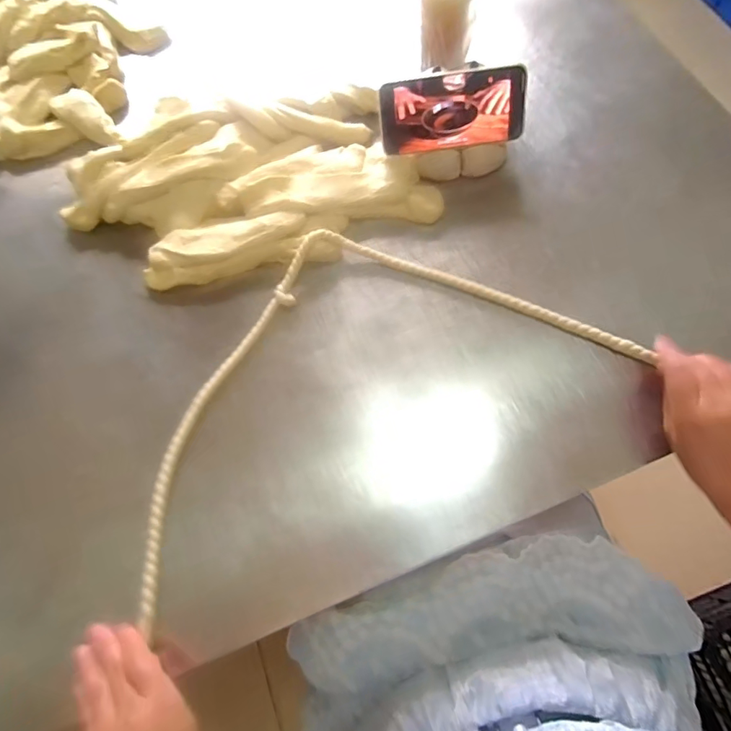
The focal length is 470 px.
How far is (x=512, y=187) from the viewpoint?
1.759ft

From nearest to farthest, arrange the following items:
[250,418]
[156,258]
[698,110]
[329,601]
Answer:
[329,601] → [250,418] → [156,258] → [698,110]

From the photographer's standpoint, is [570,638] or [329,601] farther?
[570,638]

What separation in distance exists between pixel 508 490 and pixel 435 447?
2.95 inches

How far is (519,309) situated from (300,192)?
0.266 metres

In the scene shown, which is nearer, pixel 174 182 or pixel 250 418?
pixel 250 418

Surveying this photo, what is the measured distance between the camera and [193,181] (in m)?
0.515

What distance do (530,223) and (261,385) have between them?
34.2 centimetres

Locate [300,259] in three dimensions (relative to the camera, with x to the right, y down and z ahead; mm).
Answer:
(-69, -112, 494)

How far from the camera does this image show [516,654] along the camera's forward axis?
1.478 feet

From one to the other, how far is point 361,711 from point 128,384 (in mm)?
393

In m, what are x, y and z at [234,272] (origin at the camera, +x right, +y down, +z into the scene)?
(-0.142, -0.101, 0.508)

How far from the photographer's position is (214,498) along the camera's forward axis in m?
0.429

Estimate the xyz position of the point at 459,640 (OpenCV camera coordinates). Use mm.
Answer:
(94, 277, 472)

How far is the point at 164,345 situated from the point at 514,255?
38.2cm

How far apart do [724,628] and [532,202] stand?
2.676 feet

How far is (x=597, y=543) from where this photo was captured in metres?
0.552

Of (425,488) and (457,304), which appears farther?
(457,304)

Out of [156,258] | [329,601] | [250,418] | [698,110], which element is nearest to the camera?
[329,601]

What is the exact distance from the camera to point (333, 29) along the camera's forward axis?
0.691 m

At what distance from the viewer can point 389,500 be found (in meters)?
0.424

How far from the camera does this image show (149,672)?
0.350 metres

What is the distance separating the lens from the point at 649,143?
1.826 feet
